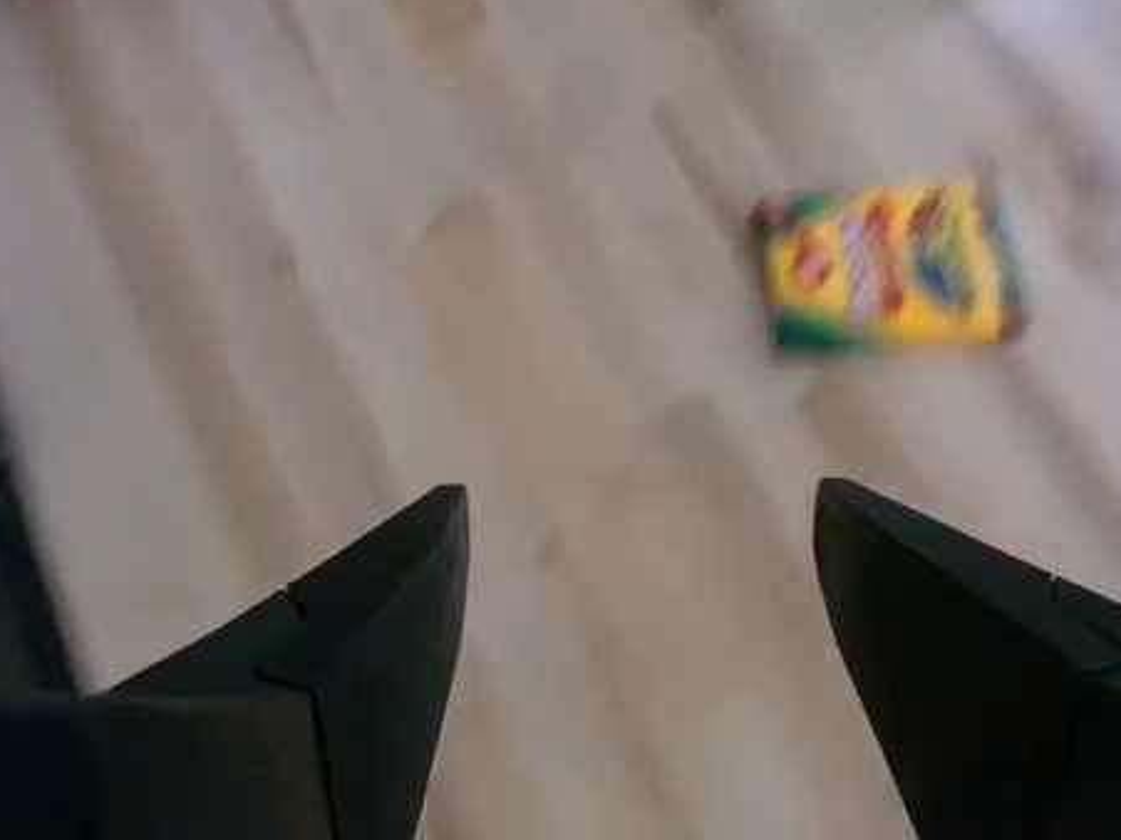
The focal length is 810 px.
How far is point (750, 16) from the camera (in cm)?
40.1
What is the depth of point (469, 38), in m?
0.399
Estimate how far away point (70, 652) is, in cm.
31.8
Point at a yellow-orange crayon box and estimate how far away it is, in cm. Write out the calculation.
Pixel: (891, 271)
Edges: (765, 276), (1015, 259)
Apparent size = √((1015 − 765)² + (276 − 259)²) = 251 px
Physical size ≈ 11.3 cm
Distance = focal length × physical size ÷ apparent size = 810 × 11.3 ÷ 251 = 36.5 cm
